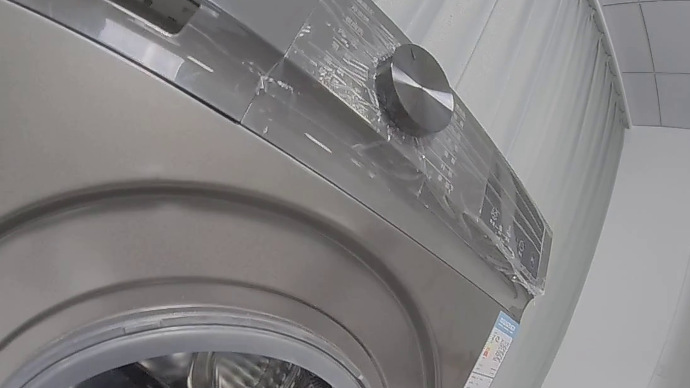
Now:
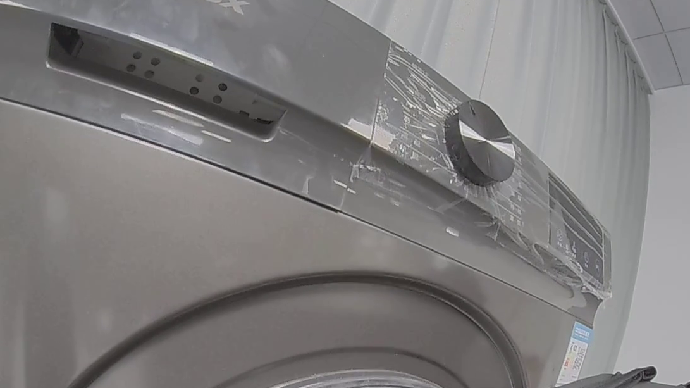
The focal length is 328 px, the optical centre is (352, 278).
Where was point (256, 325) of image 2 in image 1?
[132, 232]
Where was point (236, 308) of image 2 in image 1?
[112, 209]
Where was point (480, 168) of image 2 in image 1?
[411, 115]
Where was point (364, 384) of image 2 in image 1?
[247, 324]
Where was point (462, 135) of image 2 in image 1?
[394, 76]
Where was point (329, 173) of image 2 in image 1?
[235, 81]
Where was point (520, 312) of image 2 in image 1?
[438, 284]
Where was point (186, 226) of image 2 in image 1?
[73, 111]
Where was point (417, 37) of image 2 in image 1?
[407, 13]
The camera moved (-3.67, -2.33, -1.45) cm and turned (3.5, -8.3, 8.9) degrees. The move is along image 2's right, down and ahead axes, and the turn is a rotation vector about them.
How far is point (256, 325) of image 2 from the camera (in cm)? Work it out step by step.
Match in image 1: (132, 232)
Lens distortion: too large to triangulate
Depth by eye ≈ 17.3 cm
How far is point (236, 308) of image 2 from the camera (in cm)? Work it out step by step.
Match in image 1: (112, 209)
Lens distortion: too large to triangulate
Depth by eye ≈ 16.6 cm
